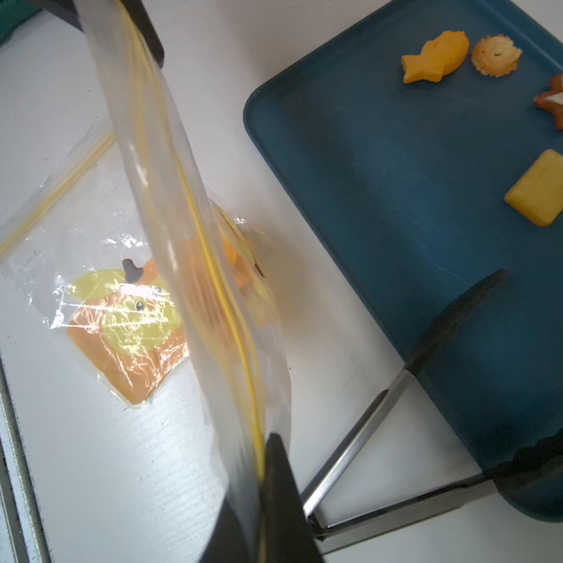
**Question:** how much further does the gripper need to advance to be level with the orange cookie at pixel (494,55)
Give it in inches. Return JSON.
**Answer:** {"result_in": 10.7}

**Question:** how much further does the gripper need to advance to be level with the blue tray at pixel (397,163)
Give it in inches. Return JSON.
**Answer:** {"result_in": 8.7}

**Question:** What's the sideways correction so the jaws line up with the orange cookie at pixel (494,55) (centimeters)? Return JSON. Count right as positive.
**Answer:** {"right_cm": 20.9}

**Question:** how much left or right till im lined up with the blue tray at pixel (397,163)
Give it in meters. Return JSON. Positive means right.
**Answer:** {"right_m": 0.120}

